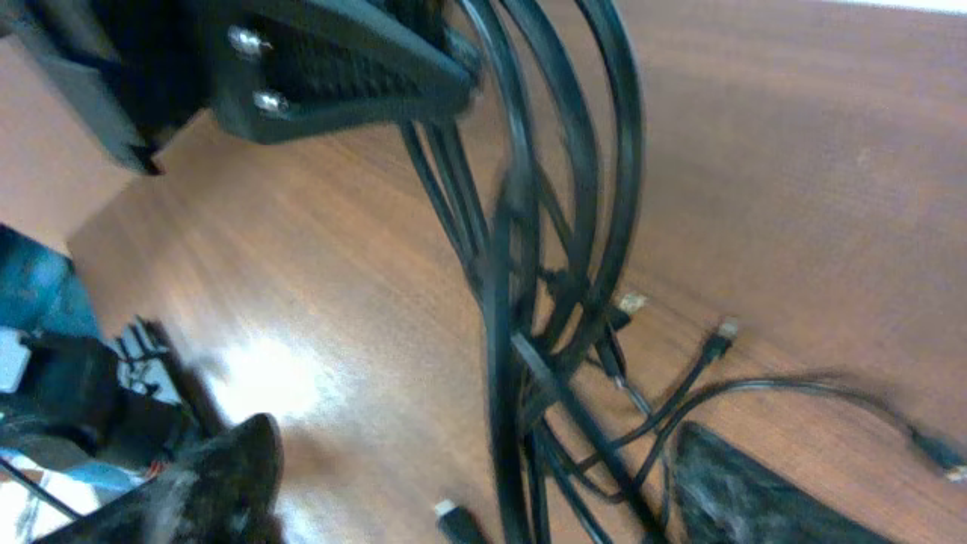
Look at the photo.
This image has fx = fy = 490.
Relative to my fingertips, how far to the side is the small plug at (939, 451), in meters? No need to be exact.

right 0.26 m

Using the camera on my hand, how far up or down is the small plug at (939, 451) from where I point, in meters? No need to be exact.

down 0.14 m

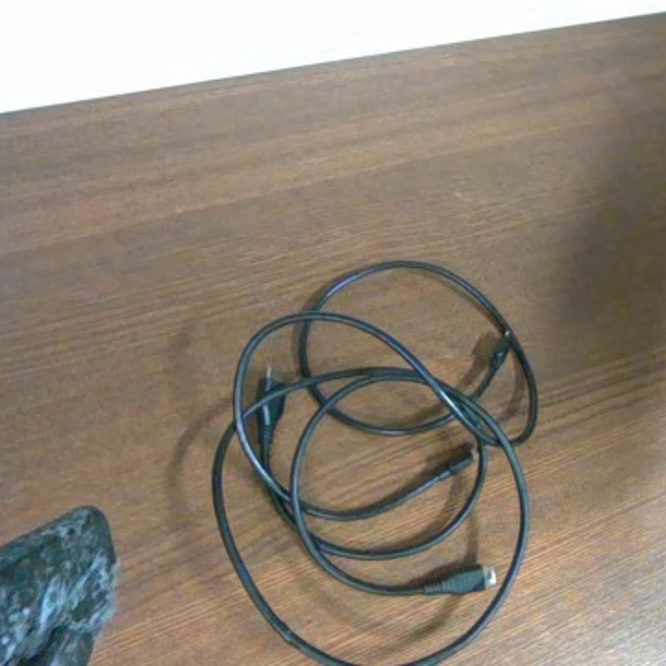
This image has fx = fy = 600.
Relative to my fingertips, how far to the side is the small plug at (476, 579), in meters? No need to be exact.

right 0.04 m

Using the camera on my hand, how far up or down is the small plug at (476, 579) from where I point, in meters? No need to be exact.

down 0.23 m

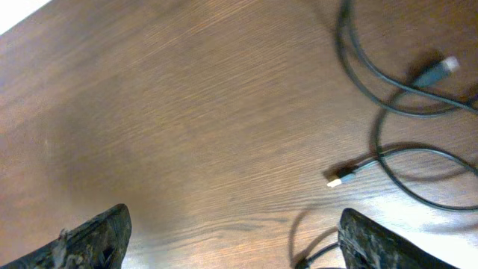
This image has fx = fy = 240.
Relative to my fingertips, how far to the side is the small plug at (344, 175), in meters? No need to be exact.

right 0.13 m

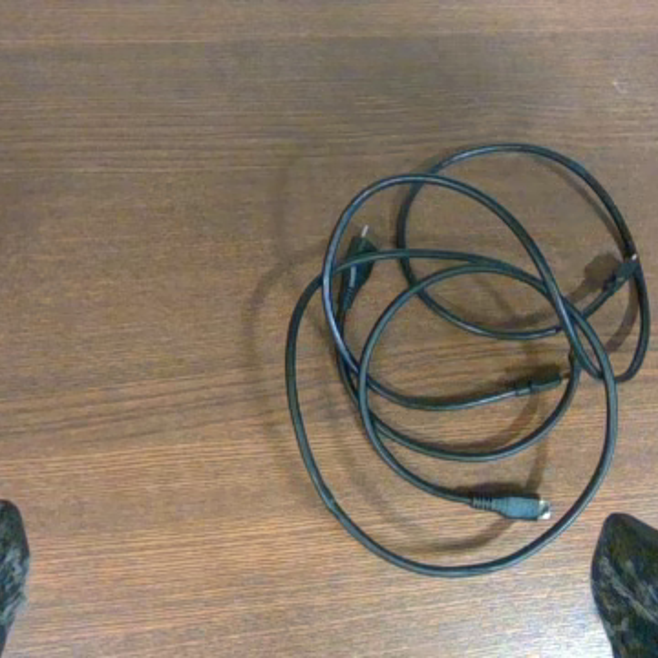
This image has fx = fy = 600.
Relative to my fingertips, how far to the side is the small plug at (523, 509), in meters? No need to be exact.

right 0.12 m

